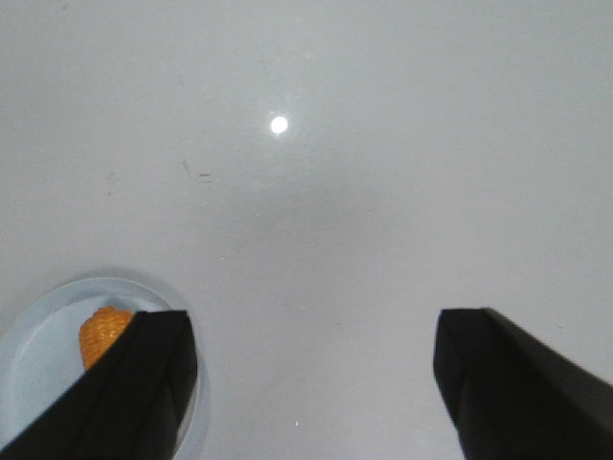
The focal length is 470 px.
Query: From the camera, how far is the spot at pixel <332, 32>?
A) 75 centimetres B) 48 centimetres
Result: B
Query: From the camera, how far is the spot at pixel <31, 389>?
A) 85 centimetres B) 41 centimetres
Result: B
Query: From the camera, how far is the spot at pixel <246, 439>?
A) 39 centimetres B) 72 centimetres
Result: A
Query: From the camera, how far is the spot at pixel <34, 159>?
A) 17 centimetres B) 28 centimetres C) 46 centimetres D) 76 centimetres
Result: C
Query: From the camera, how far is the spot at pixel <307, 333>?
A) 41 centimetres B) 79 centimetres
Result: A
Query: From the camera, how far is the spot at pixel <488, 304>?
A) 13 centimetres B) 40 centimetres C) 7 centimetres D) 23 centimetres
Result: B
